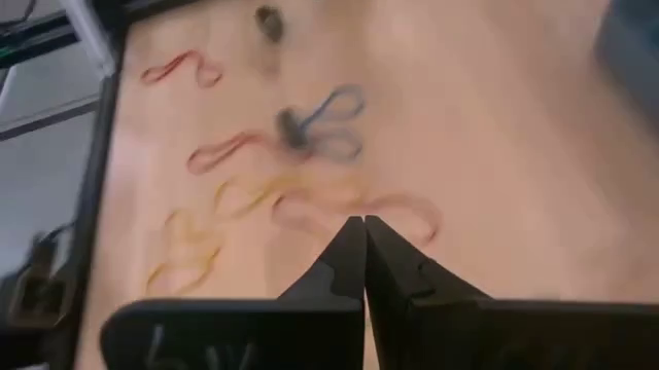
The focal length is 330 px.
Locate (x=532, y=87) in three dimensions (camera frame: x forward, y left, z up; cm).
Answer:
(31.5, -19.4, 9.2)

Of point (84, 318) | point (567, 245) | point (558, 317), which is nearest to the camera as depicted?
point (558, 317)

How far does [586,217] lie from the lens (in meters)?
0.254

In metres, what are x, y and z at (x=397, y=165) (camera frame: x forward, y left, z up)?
(0.309, -0.064, 0.017)

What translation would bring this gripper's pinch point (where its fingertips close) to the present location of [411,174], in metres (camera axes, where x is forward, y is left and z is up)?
(0.193, -0.064, 0.027)

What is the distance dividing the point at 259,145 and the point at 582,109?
1.004ft

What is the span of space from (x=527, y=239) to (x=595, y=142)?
0.109 m

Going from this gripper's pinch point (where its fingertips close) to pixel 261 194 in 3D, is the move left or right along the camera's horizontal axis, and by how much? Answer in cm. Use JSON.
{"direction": "left", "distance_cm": 7.7}

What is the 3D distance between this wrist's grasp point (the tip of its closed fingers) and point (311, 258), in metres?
0.185

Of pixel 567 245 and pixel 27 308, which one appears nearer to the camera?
pixel 567 245

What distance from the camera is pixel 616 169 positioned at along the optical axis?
265 mm

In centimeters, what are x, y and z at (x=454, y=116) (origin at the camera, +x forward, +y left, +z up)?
(31.9, -12.1, 6.5)

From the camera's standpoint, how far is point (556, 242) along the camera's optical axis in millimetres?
250

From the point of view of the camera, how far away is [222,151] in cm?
36.3

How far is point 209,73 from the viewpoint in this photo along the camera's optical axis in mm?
426

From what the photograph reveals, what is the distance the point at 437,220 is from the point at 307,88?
0.205 meters

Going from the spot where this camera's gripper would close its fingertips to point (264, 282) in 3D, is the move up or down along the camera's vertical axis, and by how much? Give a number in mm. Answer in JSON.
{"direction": "down", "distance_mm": 66}

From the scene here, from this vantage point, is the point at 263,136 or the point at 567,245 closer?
the point at 567,245

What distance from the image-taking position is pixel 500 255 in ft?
0.837

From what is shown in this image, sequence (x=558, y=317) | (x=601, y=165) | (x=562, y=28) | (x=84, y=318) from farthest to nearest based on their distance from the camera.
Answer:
(x=562, y=28) → (x=84, y=318) → (x=601, y=165) → (x=558, y=317)

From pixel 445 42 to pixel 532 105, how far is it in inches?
4.62

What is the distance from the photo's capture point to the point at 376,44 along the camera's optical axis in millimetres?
384

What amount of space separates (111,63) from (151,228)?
0.291 m

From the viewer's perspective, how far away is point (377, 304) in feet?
0.279

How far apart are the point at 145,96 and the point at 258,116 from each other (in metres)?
0.178

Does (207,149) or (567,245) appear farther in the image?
(207,149)

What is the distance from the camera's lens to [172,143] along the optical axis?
15.20 inches
